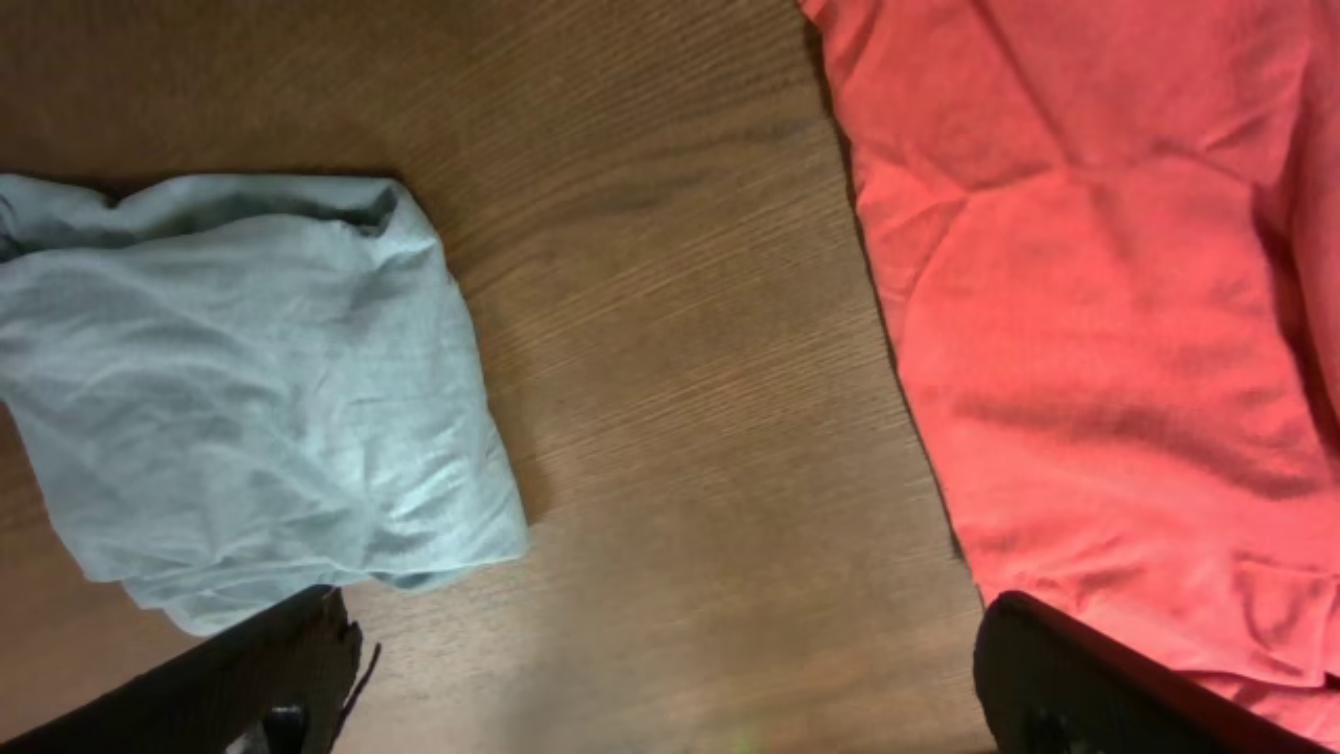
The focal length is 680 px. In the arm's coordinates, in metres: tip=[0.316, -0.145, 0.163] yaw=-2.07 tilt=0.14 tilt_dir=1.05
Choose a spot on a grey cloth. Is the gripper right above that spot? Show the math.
Grey cloth: pixel (243, 384)
Where the gripper would land: (734, 278)
Gap right in the image ≈ -0.197 m
Gap up in the image ≈ -0.047 m
Image right, in the arm's axes = (cos(yaw), sin(yaw)) = (cos(-2.07), sin(-2.07)) = (-0.479, -0.878)
Image up, in the arm's axes = (-sin(yaw), cos(yaw)) = (0.878, -0.479)
Move = gap right × image right + gap up × image up = -0.197 × (-0.479, -0.878) + (-0.047) × (0.878, -0.479) = (0.053, 0.195) m
Goal = tip + move = (0.316, -0.145) + (0.053, 0.195) = (0.369, 0.050) m
Length of the move = √(0.053² + 0.195²) = 0.202 m
Lined up (within 0.02 m)? 0.202 ≥ 0.02, so no
